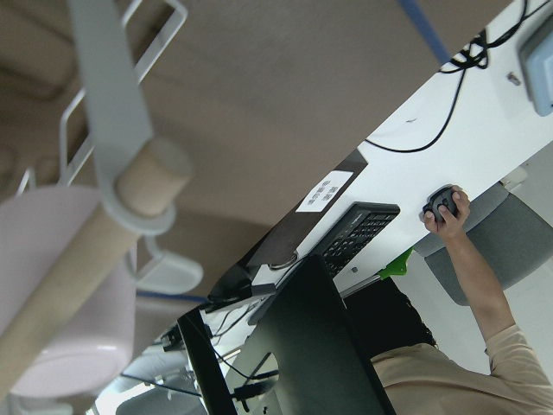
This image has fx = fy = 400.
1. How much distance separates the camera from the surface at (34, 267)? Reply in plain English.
About 165 mm from the camera.
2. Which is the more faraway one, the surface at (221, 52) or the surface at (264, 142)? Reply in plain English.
The more distant is the surface at (264, 142).
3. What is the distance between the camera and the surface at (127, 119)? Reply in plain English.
I'd estimate 115 mm.
